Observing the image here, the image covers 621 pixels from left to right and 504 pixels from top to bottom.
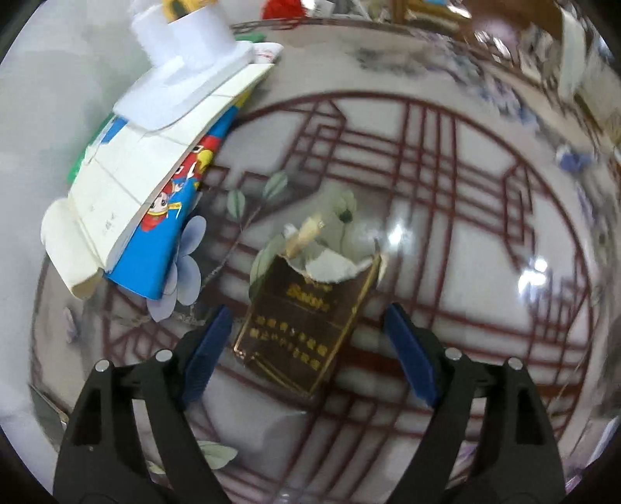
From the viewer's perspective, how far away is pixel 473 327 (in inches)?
4.35

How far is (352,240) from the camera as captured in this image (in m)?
0.137

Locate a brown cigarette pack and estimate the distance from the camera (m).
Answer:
(306,321), 0.107 m

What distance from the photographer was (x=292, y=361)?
0.105 metres

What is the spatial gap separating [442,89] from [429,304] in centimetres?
21.1

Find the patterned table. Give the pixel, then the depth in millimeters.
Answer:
[484, 240], 126 millimeters

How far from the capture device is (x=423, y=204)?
0.139m

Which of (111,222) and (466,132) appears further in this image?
(466,132)

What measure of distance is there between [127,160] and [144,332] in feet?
0.482

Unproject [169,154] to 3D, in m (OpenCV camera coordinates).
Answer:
(-0.106, -0.068, 0.150)

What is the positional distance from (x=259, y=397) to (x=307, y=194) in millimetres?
127

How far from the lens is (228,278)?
13.9 cm

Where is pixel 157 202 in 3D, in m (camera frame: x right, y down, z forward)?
(-0.108, -0.029, 0.144)

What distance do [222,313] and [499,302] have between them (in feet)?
0.529

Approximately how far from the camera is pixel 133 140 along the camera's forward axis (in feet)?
0.548

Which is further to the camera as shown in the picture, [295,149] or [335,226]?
[295,149]

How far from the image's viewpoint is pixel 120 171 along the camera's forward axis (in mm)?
154

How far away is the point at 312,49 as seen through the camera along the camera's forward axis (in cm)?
22.3

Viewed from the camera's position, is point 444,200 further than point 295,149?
No
